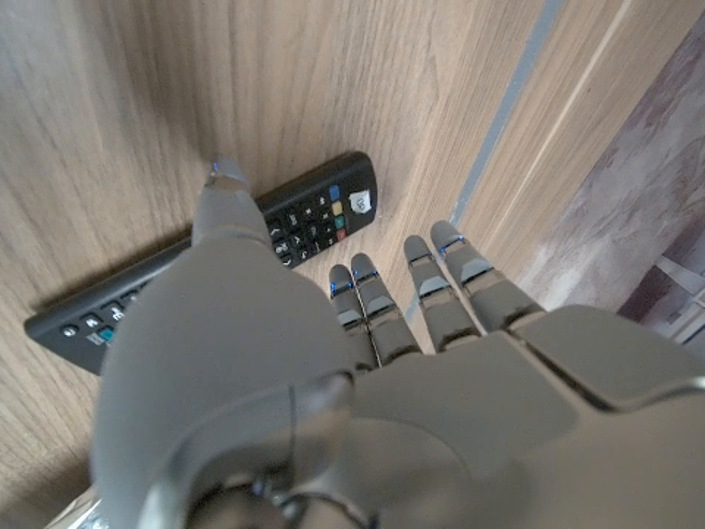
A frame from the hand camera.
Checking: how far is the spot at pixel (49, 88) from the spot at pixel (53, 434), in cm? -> roughly 18.5 cm
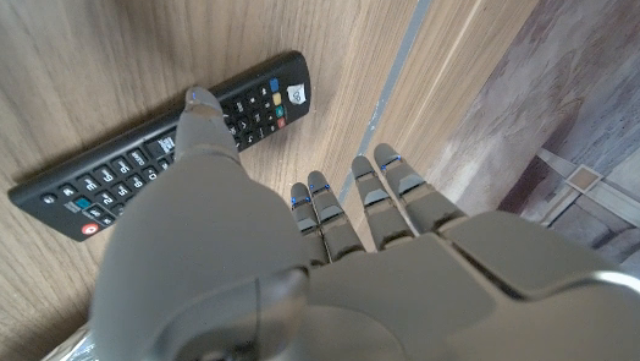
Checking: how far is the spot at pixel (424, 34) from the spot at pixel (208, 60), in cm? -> roughly 21.4 cm
